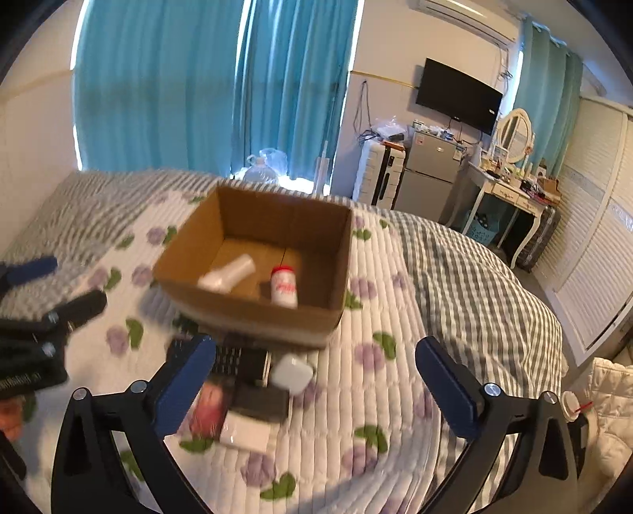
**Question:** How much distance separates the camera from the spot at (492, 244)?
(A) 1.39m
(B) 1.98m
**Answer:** (B)

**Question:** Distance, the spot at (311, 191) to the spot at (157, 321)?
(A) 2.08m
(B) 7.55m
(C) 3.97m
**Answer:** (A)

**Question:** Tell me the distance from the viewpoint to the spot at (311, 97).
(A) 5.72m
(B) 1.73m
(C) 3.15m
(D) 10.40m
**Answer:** (B)

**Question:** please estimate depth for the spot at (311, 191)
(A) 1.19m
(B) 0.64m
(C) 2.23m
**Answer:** (C)

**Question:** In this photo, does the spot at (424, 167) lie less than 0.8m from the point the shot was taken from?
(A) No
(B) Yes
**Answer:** (A)

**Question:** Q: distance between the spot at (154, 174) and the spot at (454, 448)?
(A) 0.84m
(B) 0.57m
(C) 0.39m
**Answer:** (A)

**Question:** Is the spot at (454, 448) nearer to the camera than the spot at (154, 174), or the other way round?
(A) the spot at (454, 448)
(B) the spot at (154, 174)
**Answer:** (A)

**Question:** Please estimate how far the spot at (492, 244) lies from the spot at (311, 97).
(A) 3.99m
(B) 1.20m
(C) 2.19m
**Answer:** (C)

